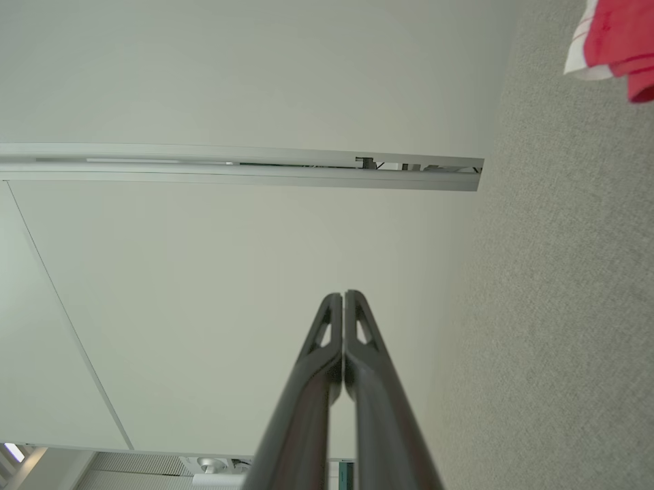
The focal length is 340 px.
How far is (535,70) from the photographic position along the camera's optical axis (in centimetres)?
25.6

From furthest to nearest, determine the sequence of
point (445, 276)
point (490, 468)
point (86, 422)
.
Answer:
point (86, 422), point (445, 276), point (490, 468)

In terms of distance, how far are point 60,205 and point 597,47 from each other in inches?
36.45

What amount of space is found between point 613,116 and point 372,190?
0.534 meters

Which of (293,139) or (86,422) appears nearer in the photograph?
(293,139)

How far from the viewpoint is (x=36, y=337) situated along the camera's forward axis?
0.891 metres

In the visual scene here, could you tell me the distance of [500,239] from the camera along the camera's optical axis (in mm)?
288

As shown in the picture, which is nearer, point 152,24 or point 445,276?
point 152,24

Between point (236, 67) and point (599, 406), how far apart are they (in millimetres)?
686

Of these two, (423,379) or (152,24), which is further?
(423,379)

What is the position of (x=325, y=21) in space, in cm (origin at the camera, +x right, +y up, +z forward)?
(-0.2, 37.6, 59.0)

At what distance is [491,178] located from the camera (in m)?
0.324

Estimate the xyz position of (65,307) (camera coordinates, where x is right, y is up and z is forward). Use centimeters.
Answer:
(-66.3, -15.8, 85.5)

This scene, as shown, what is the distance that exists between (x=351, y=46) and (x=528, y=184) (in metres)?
0.476

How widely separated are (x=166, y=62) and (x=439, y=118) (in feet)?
1.653

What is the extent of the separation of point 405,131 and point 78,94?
2.045 ft

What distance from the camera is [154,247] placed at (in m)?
0.776

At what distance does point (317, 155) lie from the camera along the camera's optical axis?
0.680 meters

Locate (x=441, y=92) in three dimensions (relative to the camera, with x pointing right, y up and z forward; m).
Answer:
(0.207, 0.277, 0.621)

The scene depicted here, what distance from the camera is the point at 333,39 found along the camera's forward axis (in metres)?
0.601

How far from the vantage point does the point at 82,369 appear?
0.926 metres

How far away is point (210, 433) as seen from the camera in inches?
39.46

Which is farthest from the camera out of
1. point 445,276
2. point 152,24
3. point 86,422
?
point 86,422
